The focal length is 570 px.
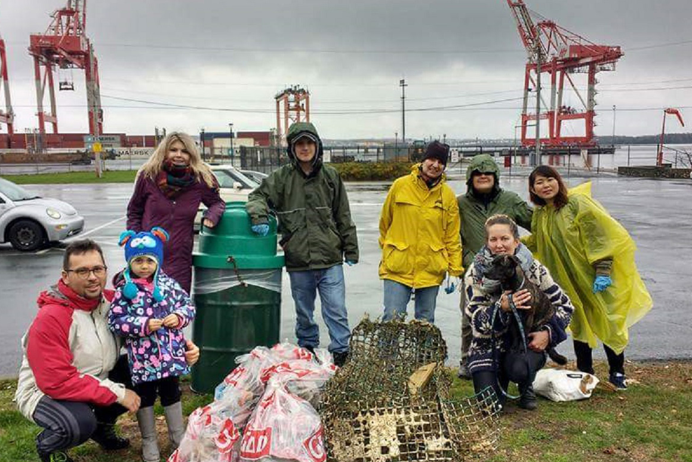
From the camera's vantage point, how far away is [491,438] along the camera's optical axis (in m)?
3.20

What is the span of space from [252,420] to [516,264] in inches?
68.3

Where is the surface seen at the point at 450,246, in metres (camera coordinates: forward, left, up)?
(4.12, -0.75, -0.11)

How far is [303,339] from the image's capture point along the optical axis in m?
4.27

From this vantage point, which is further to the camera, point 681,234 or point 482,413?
point 681,234

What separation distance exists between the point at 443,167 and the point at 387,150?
38731 millimetres

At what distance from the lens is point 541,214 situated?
414 centimetres

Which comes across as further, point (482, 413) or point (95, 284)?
point (482, 413)

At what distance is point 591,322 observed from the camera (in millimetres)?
4067

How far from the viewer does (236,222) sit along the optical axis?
378cm

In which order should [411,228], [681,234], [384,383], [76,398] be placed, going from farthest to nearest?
[681,234] → [411,228] → [384,383] → [76,398]

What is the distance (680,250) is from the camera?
9.98 m

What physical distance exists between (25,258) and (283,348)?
7.89 m

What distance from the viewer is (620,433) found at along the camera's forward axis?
339cm

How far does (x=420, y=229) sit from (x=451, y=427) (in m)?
1.49

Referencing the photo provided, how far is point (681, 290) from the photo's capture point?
7198 mm

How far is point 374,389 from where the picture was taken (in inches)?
131

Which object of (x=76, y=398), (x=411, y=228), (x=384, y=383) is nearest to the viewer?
(x=76, y=398)

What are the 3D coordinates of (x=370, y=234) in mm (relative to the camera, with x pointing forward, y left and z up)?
(11617, -497, -73)

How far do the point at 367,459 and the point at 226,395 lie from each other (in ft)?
2.59

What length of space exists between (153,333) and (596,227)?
2911 mm

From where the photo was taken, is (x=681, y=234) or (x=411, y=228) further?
(x=681, y=234)

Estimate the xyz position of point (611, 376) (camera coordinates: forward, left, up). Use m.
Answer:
(4.14, -1.92, -1.05)
